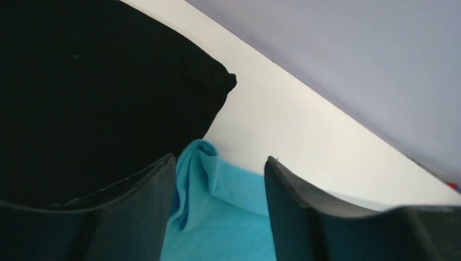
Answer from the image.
Determine if the end effector, advanced 0.06 m along its pointing direction, would still be short of the folded black t-shirt at column 81, row 81.
Nope
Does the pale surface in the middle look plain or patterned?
Plain
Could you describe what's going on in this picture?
Two dark gripper fingers are near a rumpled turquoise cloth, with a black item that looks like fabric beside it on a pale surface.
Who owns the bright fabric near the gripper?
I can't tell who owns it from the photo.
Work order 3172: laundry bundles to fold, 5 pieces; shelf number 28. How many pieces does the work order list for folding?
5 pieces
depth of the turquoise cloth at column 228, row 217
Answer in m. No need to be exact. Tell me briefly.
The depth is 0.24 m.
